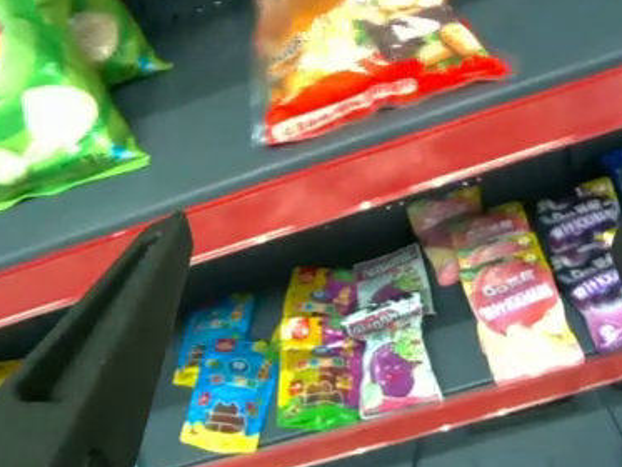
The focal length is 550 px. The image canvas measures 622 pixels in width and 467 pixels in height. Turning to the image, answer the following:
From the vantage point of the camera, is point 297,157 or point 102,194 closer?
point 297,157

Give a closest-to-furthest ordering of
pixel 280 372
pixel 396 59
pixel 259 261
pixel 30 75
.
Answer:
pixel 396 59 → pixel 30 75 → pixel 280 372 → pixel 259 261

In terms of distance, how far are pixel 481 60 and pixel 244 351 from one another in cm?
56.6

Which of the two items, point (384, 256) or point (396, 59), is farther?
point (384, 256)

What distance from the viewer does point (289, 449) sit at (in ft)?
2.318

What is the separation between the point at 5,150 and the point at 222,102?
17.1cm

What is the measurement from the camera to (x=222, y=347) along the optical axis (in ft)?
2.692

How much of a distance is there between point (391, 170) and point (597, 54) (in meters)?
0.161

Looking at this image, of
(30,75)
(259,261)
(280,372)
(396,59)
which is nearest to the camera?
(396,59)

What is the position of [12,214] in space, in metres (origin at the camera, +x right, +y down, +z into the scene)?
(-0.242, -0.015, 0.474)

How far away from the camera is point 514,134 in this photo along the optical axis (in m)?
0.360

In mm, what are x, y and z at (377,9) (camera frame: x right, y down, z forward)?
(46, -151, 376)

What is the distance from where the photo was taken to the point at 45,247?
0.425 m

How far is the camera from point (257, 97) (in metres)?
0.428

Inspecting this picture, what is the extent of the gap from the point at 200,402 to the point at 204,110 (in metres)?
0.444

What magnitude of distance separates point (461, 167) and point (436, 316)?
41.3cm

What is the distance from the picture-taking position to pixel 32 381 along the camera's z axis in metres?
0.084

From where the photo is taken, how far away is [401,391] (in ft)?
2.237

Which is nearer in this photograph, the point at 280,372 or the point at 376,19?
the point at 376,19

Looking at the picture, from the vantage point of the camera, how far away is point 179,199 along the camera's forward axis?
1.349 feet

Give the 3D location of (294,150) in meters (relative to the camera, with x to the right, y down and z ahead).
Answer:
(-0.011, -0.058, 0.396)

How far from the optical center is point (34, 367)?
0.086 m

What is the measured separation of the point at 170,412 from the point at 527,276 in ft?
1.746
